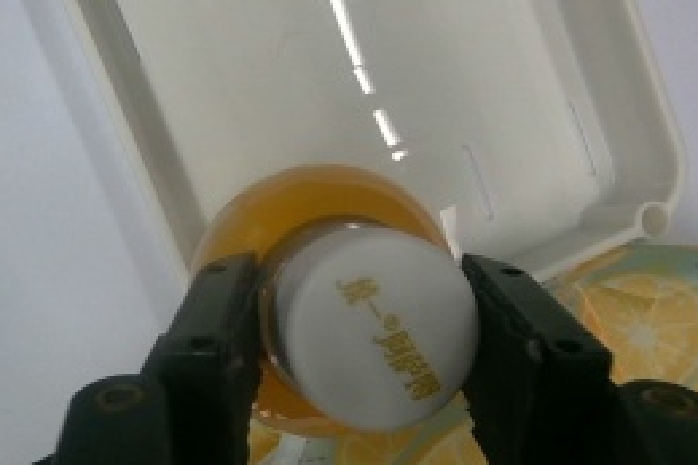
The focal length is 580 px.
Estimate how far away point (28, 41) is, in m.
0.228
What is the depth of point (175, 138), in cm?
23.7
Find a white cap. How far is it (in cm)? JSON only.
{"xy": [374, 299], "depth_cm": 8.9}
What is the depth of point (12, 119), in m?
0.229
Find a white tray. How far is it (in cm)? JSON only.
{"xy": [532, 149], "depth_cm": 26.1}
